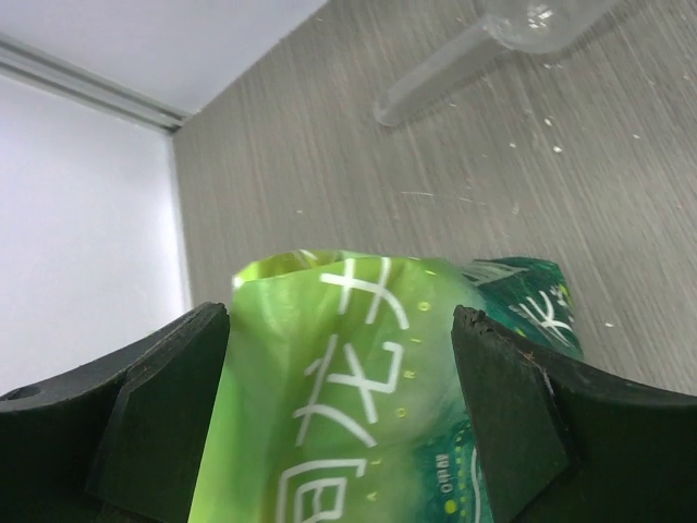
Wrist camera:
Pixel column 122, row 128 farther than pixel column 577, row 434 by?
Approx. 49.6 centimetres.
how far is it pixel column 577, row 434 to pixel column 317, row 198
Approx. 36.0 centimetres.
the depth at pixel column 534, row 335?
Approx. 18.4 centimetres.
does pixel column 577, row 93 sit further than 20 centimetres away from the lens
Yes.
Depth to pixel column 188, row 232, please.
Approx. 53.3 centimetres.
